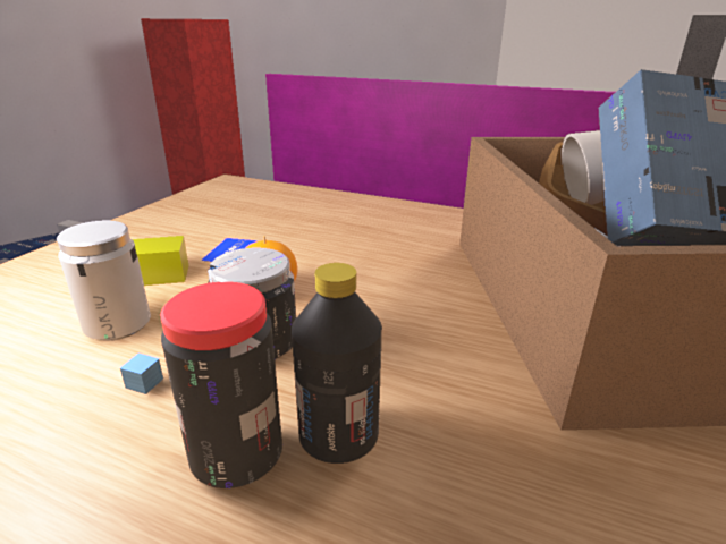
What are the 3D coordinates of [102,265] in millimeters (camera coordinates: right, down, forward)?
(-265, -6, 490)

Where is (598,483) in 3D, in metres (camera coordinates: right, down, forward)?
(0.182, 0.164, 0.373)

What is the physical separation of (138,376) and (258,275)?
144mm

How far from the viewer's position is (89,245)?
479 millimetres

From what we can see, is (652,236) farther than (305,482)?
Yes

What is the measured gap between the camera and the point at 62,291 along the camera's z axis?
629 millimetres

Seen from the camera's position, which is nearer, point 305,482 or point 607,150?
point 305,482

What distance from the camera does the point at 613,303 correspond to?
36.3cm

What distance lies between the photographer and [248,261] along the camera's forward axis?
493 mm

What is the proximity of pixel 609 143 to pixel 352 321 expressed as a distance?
31.1 cm

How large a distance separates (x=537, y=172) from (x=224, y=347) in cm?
56.8

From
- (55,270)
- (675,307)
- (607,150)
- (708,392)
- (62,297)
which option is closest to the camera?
(675,307)

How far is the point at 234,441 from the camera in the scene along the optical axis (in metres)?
0.340

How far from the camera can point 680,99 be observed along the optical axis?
1.384 feet

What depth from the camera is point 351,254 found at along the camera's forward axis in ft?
2.424

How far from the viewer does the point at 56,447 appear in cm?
40.0

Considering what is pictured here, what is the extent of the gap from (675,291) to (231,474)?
1.168 feet

